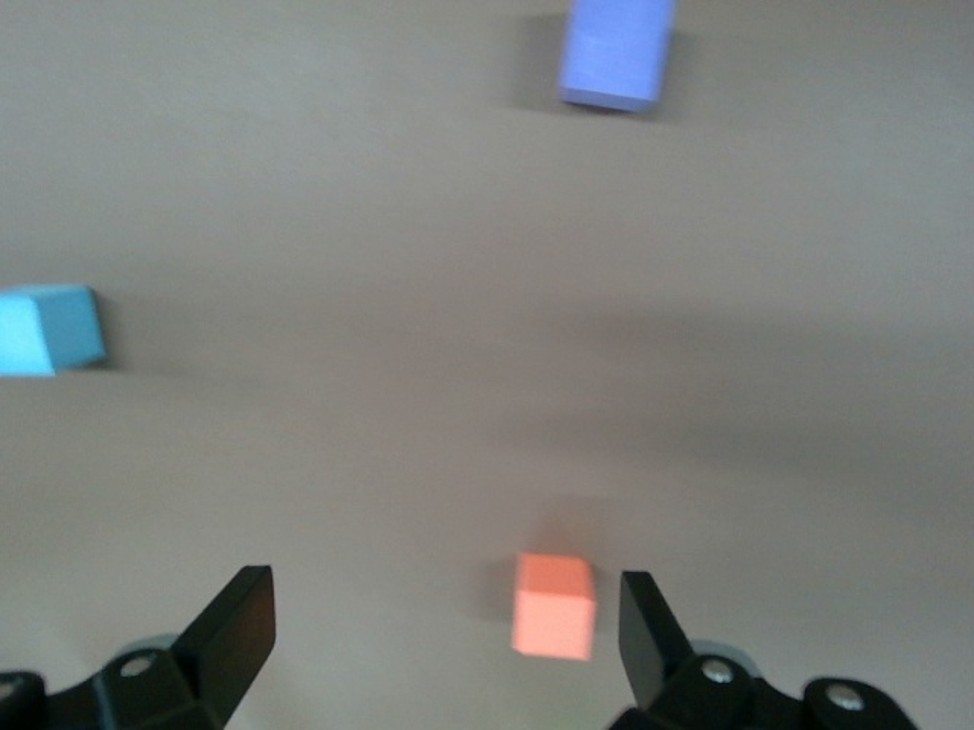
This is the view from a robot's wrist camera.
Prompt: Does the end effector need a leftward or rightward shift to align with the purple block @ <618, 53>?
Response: Right

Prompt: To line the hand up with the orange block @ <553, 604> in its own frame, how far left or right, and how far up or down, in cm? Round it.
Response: 7 cm right, 18 cm down

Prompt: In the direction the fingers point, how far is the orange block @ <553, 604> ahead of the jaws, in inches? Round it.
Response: About 13 in

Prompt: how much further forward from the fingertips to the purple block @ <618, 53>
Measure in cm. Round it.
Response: About 24 cm

